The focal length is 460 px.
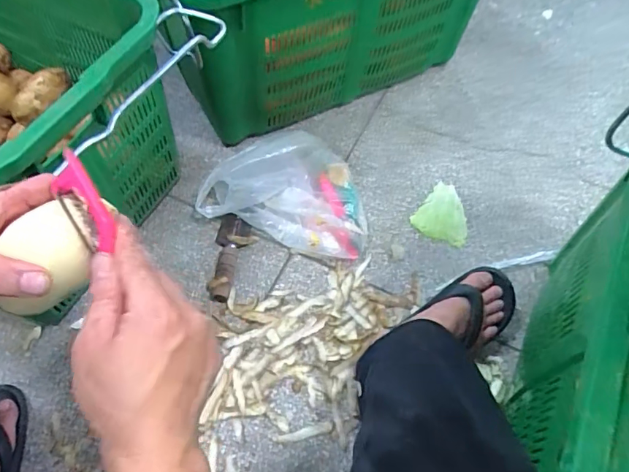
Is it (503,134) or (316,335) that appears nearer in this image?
(316,335)

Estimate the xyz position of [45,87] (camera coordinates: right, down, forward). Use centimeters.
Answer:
(-47.1, -26.1, 78.0)

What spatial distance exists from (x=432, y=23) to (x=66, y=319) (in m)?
0.88

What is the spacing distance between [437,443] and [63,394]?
0.59 meters

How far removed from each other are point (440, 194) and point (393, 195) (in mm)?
90

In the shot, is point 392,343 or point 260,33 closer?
point 392,343

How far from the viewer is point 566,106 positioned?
106.0 cm

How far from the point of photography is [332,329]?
30.44 inches

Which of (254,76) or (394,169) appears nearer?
(254,76)

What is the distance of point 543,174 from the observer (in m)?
0.96

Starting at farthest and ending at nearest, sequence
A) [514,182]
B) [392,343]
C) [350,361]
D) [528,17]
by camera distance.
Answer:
[528,17]
[514,182]
[350,361]
[392,343]

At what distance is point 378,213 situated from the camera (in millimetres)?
905

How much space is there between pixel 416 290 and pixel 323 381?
22.6 centimetres

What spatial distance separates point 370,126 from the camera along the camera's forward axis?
1008mm

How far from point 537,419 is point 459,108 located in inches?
28.04

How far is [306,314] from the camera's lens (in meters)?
0.79

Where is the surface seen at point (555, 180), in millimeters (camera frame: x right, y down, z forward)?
(476, -111, 957)

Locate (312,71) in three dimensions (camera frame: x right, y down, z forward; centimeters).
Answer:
(-0.5, -31.4, 88.5)

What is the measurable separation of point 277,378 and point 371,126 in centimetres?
56.8

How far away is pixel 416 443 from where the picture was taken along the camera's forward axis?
0.41m

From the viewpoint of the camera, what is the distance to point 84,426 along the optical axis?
27.07 inches

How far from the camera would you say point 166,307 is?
269 mm

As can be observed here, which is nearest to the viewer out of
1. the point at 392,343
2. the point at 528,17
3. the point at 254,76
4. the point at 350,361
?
the point at 392,343
